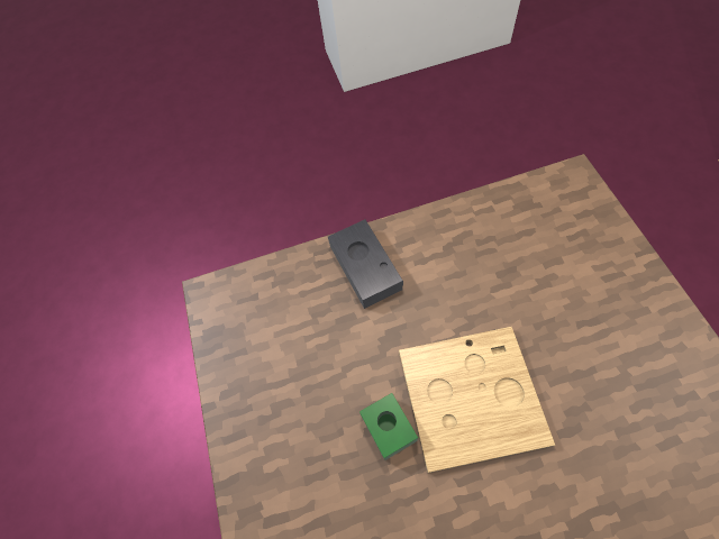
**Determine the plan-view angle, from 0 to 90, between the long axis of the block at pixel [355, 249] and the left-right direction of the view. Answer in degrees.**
roughly 64°

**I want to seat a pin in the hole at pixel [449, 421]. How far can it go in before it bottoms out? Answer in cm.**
roughly 0.7 cm

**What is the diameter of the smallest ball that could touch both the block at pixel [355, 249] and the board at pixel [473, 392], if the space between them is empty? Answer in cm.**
roughly 10.4 cm

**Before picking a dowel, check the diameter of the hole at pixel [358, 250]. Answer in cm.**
roughly 4.1 cm

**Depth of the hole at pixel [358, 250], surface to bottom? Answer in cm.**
roughly 1.1 cm

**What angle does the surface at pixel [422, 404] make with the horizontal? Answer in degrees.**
roughly 1°

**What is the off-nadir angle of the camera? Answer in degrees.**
roughly 27°

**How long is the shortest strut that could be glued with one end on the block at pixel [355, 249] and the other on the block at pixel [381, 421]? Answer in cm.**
roughly 17.1 cm

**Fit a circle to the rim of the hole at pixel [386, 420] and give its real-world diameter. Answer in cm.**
roughly 3.0 cm

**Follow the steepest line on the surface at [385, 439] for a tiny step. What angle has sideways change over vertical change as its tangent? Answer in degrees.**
roughly 90°

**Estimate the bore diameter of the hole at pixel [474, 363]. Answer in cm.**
roughly 3.5 cm

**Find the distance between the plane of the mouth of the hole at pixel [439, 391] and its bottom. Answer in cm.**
roughly 0.5 cm

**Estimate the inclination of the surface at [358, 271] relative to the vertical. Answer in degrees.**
roughly 90°

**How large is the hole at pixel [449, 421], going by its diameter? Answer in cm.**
roughly 2.4 cm

